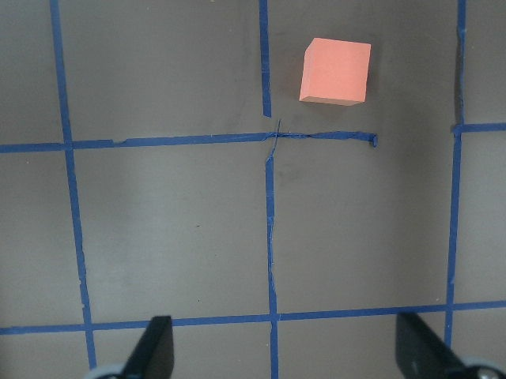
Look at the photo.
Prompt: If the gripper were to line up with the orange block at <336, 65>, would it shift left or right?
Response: right

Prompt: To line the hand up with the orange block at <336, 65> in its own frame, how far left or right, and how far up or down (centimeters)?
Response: right 7.1, up 16.4

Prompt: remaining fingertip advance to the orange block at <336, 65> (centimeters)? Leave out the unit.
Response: 23.9

